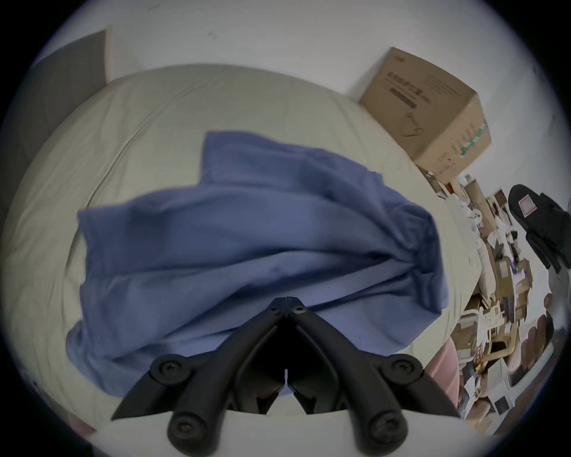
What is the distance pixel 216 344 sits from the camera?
114mm

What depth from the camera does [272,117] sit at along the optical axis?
12.27 inches

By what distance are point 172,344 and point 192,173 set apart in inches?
7.39

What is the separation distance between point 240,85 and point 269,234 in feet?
1.647

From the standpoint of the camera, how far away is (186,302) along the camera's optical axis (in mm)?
118

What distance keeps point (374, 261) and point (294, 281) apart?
12.1 centimetres

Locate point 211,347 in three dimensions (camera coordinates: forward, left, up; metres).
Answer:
(0.111, 0.063, -0.099)

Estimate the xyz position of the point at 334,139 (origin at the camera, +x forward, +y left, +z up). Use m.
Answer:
(0.347, -0.113, 0.209)

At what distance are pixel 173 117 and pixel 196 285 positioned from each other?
1.002ft

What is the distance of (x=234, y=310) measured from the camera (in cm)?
13.4

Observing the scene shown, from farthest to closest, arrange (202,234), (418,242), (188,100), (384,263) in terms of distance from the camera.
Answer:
(188,100) → (418,242) → (384,263) → (202,234)

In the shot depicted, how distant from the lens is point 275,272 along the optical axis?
16.0cm

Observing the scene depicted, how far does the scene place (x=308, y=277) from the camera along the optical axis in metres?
0.176

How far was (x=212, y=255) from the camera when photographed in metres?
0.153

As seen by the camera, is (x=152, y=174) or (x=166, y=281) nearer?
(x=166, y=281)

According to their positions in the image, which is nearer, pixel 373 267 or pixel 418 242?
pixel 373 267

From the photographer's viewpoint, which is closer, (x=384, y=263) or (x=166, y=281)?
(x=166, y=281)

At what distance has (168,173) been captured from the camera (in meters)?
0.172

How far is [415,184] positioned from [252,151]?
0.508m

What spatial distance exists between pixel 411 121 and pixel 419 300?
2.646 feet

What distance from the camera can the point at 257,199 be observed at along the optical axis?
0.175 m

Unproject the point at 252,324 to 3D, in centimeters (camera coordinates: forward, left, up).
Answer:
(7.5, 1.6, -4.8)

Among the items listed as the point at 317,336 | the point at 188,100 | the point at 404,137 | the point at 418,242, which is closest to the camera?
the point at 317,336
